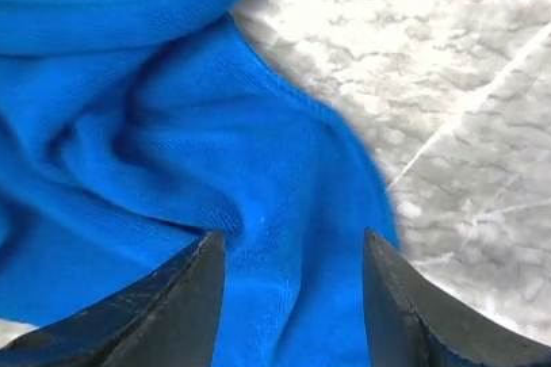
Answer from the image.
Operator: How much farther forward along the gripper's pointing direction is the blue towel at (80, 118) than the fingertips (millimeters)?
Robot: 60 millimeters
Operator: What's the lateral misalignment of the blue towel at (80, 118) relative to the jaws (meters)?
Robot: 0.079 meters to the left
